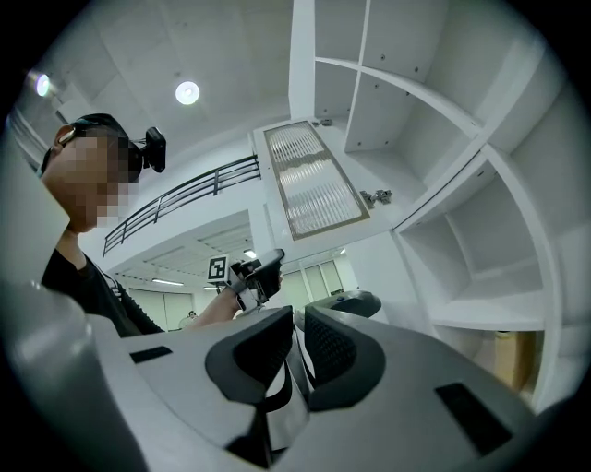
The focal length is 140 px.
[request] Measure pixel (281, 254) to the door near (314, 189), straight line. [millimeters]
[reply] I'd say 216 mm.
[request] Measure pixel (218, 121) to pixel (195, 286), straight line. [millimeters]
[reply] I'd say 6120 mm.
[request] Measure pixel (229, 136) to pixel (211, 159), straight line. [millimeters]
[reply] I'd say 760 mm.
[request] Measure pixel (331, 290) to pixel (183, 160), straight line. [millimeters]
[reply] I'd say 7291 mm.
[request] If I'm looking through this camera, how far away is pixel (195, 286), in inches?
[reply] Depth: 199.9 in.
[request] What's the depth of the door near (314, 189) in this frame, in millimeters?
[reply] Maybe 397 mm.
